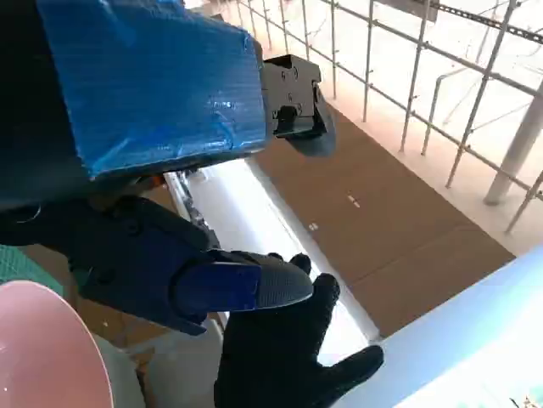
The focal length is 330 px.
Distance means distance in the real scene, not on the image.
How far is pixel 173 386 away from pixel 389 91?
2873 mm

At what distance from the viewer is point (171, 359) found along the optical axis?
4.980ft

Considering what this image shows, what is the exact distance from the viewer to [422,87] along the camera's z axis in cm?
275.3

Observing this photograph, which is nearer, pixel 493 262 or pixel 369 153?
pixel 493 262

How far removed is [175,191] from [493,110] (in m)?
2.465

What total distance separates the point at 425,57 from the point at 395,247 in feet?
5.213

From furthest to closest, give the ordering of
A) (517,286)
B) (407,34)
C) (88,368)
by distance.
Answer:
(407,34)
(517,286)
(88,368)

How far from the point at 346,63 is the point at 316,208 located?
1804mm

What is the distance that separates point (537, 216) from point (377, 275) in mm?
1229

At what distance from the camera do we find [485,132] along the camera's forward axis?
2.477m

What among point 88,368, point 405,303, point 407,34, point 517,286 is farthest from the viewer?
point 407,34

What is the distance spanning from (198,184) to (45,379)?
2749 millimetres

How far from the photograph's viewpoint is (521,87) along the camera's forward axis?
209.9 cm

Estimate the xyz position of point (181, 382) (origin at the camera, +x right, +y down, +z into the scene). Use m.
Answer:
(-0.392, 0.775, 1.450)

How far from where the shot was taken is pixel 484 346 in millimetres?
1149

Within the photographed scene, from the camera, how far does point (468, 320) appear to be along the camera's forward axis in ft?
3.921

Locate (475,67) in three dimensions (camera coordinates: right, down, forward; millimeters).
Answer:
(1416, -955, 2273)

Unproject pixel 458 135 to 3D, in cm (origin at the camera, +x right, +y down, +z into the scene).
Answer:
(151.1, -56.6, 265.3)

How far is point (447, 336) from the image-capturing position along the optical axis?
3.835ft

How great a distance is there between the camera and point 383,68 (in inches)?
117.52

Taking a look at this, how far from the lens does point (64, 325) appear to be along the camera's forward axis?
0.353 meters

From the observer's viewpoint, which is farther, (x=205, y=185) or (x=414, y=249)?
(x=205, y=185)

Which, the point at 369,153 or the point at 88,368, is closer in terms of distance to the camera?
the point at 88,368
